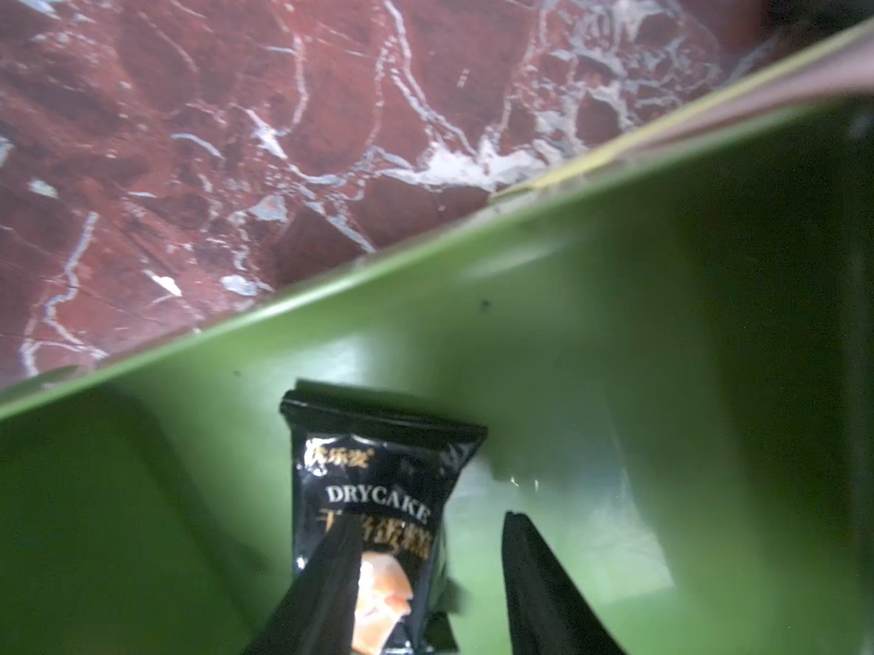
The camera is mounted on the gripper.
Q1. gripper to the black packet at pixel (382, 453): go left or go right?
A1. left

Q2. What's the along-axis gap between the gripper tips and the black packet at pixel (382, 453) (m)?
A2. about 0.015m

